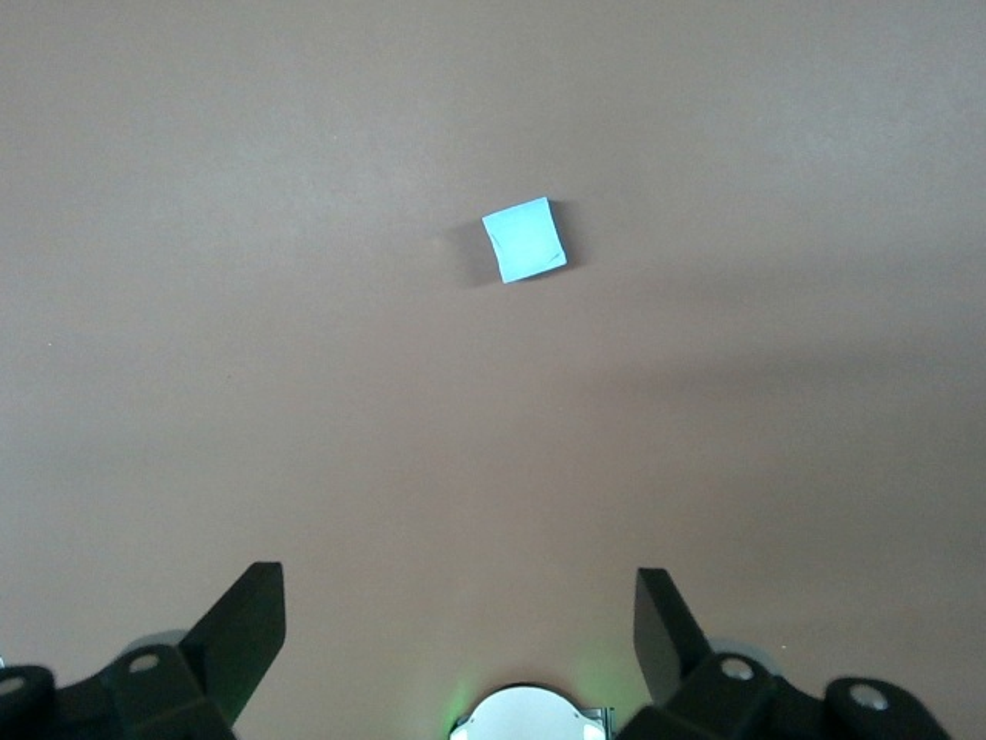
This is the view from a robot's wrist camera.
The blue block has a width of 60 mm.
